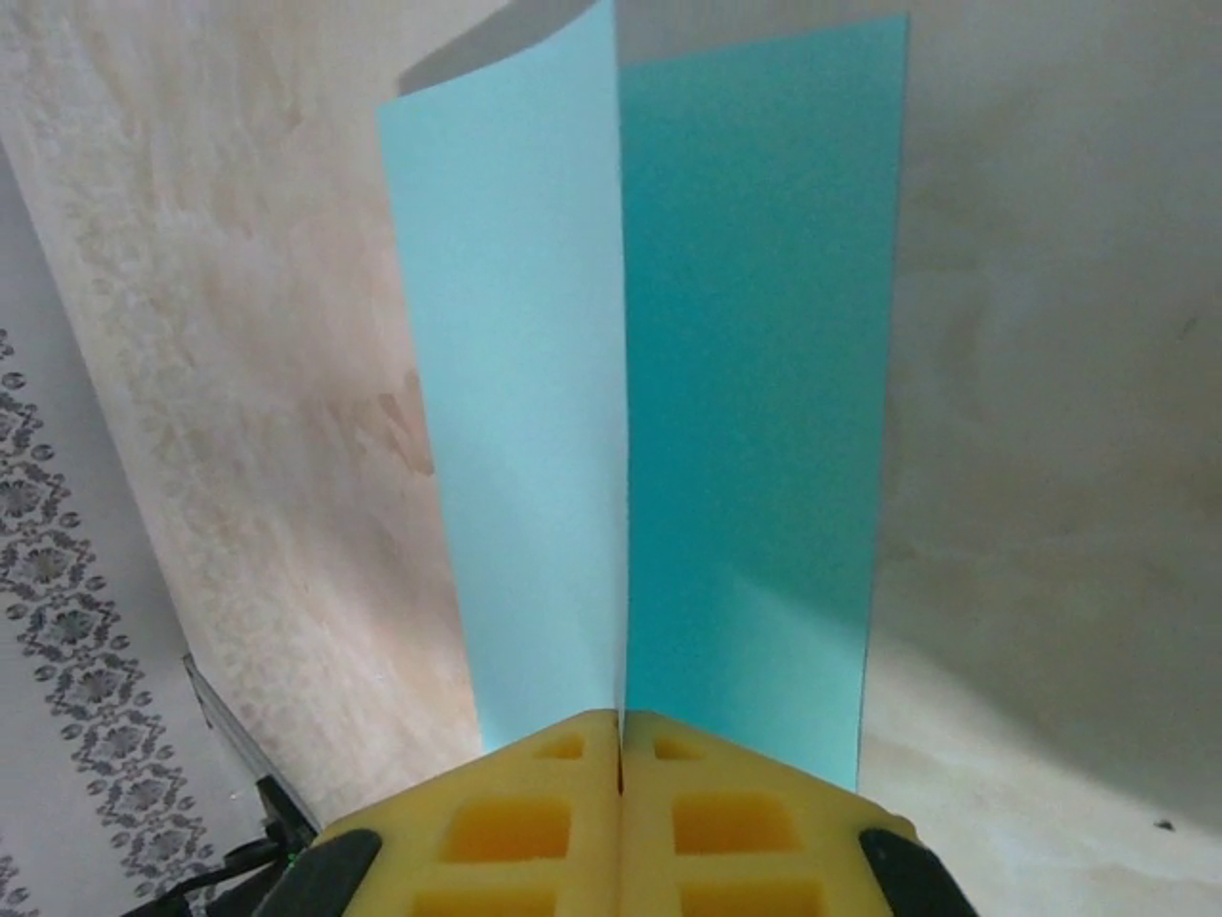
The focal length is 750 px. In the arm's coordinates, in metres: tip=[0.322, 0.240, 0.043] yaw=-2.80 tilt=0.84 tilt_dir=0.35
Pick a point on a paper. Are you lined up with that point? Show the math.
Paper: at (745, 371)
Spot straight below the gripper: (767, 644)
Offset right in the image ≈ -0.008 m
Offset up in the image ≈ 0.041 m
Image right, in the arm's axes = (cos(yaw), sin(yaw)) = (cos(-2.80), sin(-2.80)) = (-0.942, -0.335)
Image up, in the arm's axes = (-sin(yaw), cos(yaw)) = (0.335, -0.942)
Move = offset right * image right + offset up * image up = -0.008 * (-0.942, -0.335) + 0.041 * (0.335, -0.942) = (0.021, -0.036) m
Goal = tip + move = (0.322, 0.240) + (0.021, -0.036) = (0.343, 0.204) m
Distance to move = sqrt(0.021^2 + (-0.036)^2) = 0.042 m
Lined up (within 0.02 m)? 0.042 >= 0.02, so no
